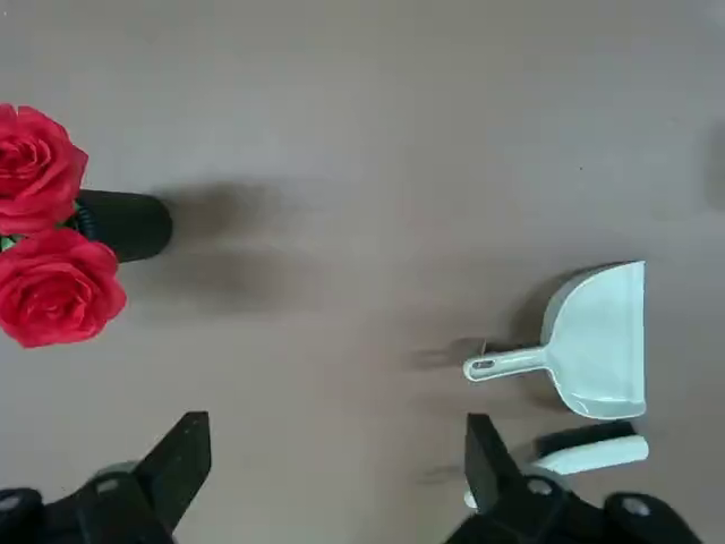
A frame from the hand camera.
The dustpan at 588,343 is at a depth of 64cm.
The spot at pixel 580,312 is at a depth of 64cm.
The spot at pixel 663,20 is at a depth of 60cm.
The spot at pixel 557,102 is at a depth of 61cm.
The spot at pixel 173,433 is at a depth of 14cm.
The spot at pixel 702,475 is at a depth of 69cm.
